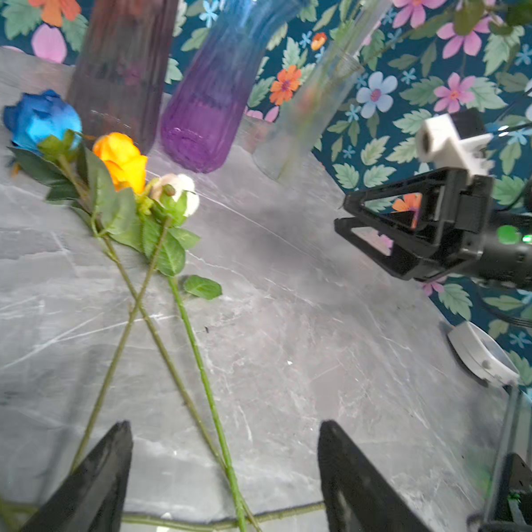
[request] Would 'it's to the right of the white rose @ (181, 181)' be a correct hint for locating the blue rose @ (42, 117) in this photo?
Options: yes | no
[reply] no
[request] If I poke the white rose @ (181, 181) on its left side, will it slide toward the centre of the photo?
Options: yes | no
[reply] yes
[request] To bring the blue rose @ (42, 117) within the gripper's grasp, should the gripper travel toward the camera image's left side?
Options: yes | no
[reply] yes
